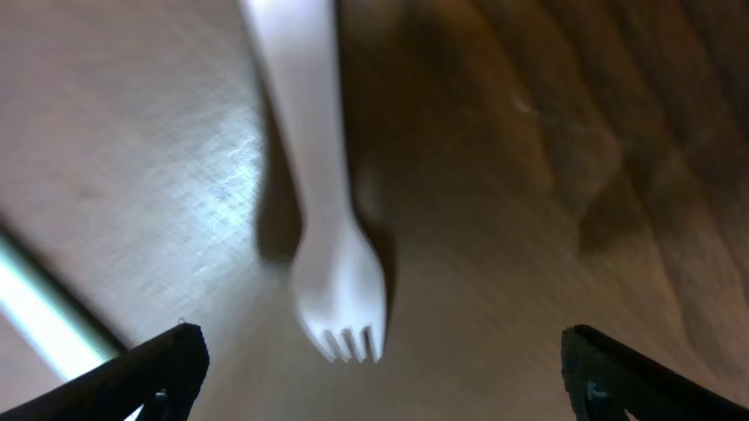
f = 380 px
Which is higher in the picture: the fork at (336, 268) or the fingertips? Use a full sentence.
In the picture, the fork at (336, 268) appears higher than the fingertips.
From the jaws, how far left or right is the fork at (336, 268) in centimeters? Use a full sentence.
The off-center distance of the fork at (336, 268) from the gripper centerline is 1.1 centimeters to the left.
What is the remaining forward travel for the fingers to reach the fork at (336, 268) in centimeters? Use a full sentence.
Ignoring sideways offset, the fork at (336, 268) is ahead of the fingertips along the tool axis by 2.2 centimeters.
